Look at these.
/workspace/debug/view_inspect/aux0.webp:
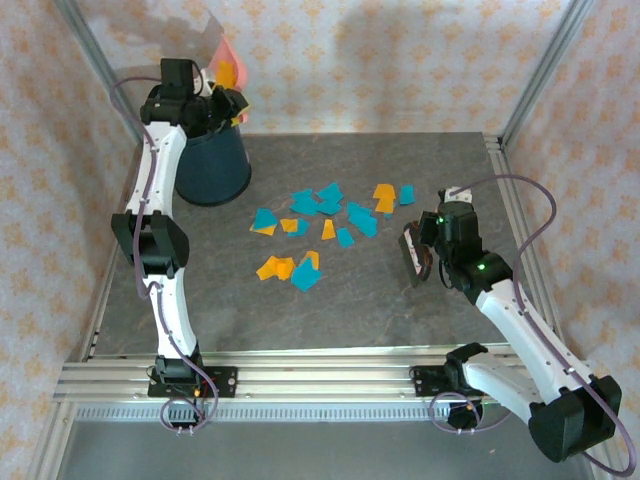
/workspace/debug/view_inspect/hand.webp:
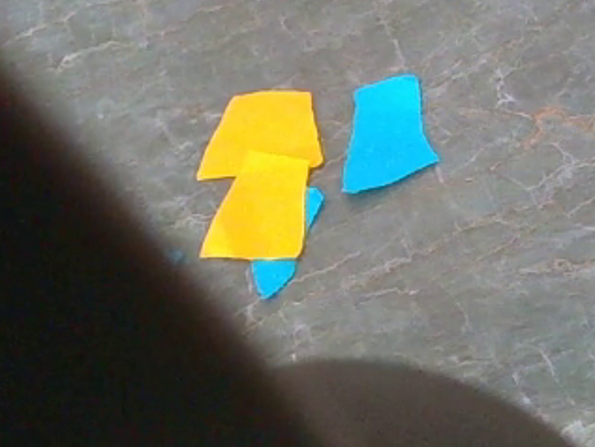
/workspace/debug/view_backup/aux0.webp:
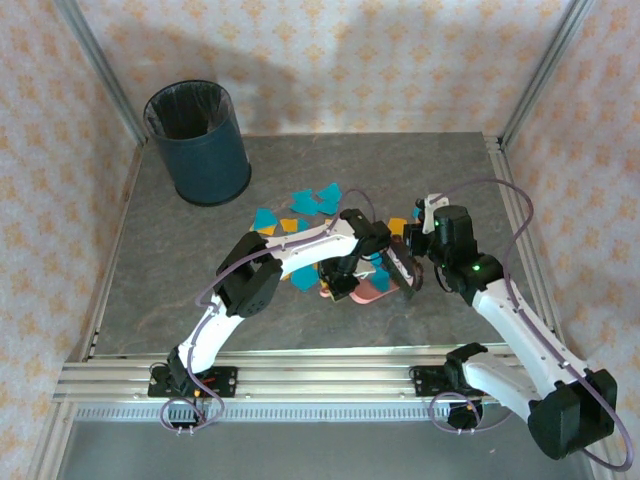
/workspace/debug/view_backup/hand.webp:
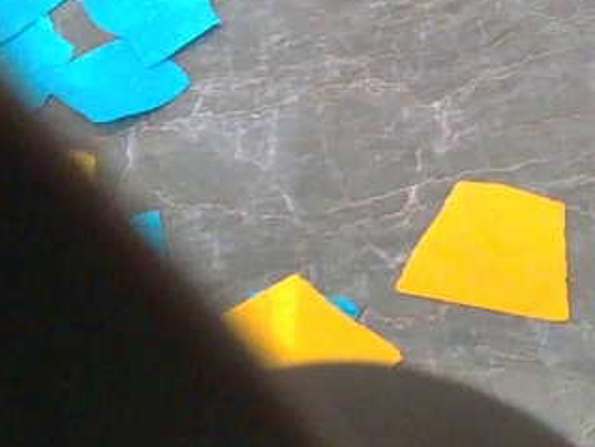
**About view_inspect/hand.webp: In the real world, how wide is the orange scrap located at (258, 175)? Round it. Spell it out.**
Four centimetres.

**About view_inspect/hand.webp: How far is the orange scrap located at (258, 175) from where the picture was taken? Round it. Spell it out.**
Thirty-eight centimetres.

